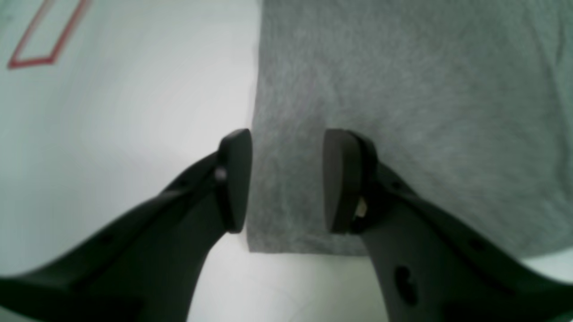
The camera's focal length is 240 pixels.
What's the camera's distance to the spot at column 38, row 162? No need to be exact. About 24cm.
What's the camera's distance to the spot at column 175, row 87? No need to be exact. About 26cm.
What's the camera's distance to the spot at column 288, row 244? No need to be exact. About 19cm.
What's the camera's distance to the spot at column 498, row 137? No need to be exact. About 21cm.
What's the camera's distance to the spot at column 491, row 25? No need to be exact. About 26cm.
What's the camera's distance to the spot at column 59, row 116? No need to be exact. About 26cm.
